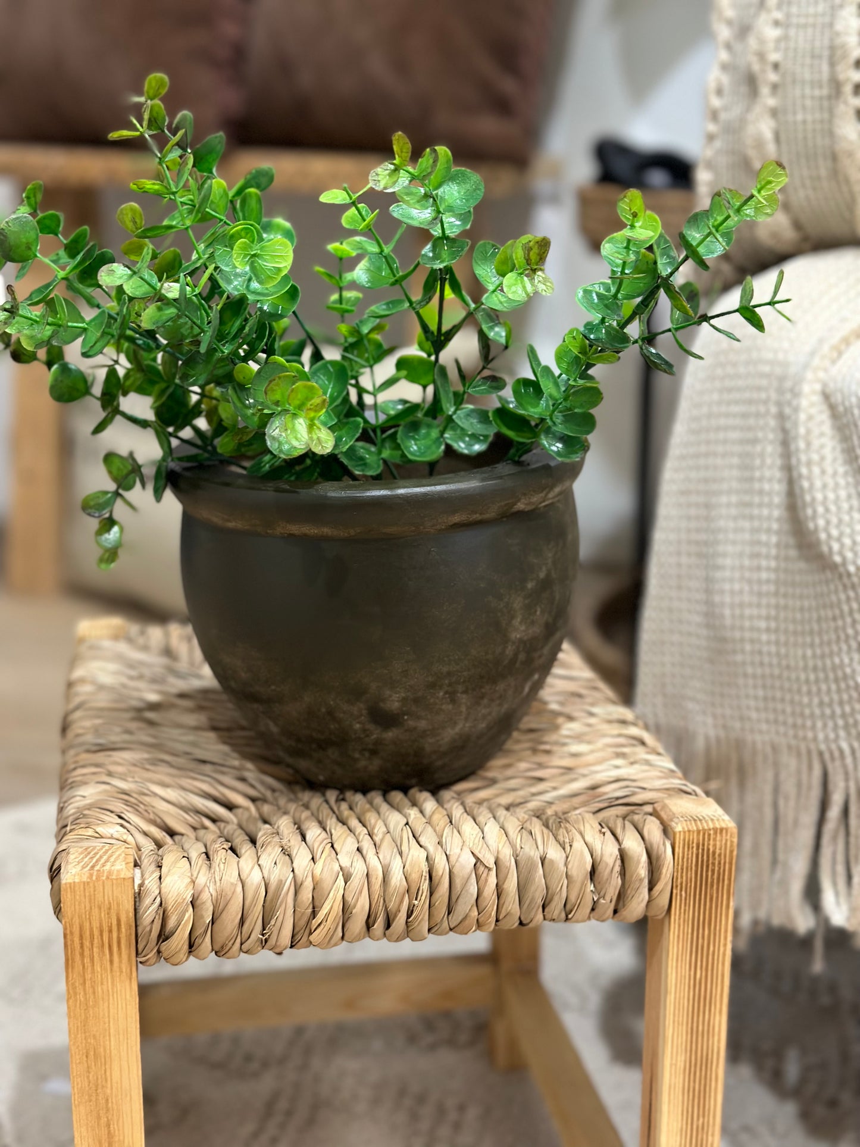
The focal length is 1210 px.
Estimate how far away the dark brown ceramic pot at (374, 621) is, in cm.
53.4
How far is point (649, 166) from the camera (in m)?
1.359
